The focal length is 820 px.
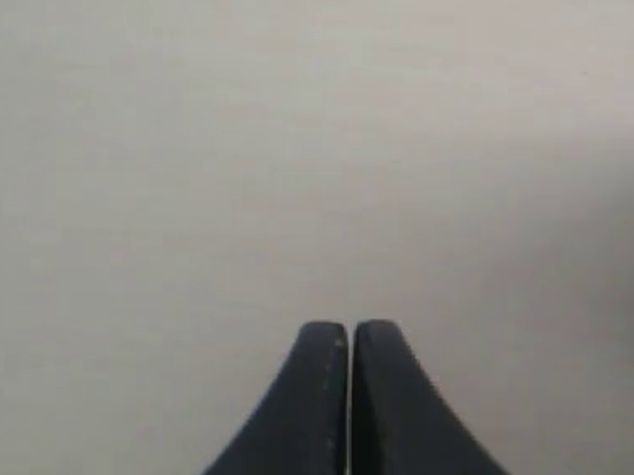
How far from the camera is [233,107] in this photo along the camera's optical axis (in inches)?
20.33

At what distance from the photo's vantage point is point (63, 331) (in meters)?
0.397

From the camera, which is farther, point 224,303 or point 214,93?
point 214,93

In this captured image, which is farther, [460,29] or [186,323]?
[460,29]

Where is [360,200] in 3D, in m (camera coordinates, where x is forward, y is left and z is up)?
(0.456, -0.025, 0.021)

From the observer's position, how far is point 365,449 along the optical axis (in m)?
0.097

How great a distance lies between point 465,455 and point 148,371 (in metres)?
0.313

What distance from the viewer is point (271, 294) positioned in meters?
0.410

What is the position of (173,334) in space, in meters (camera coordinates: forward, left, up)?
(0.395, 0.067, -0.045)

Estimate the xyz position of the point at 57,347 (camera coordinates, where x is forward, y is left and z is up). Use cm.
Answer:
(39.0, 11.9, -5.0)

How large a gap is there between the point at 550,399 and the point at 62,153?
0.304 m

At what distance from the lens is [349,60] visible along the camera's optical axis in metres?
0.554

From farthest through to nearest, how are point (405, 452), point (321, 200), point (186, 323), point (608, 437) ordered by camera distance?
point (321, 200) → point (186, 323) → point (608, 437) → point (405, 452)

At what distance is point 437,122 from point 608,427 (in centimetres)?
21.9

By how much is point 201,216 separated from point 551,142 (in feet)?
0.705

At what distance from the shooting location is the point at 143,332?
0.396 metres

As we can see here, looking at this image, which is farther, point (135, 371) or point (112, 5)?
point (112, 5)

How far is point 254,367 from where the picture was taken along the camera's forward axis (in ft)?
1.250

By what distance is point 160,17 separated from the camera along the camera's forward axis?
1.947 feet

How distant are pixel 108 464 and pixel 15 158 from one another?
0.211 m

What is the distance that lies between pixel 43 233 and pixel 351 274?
16.4cm

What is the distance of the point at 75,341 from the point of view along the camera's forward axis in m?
0.393

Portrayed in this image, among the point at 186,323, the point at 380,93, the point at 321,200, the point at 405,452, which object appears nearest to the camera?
the point at 405,452
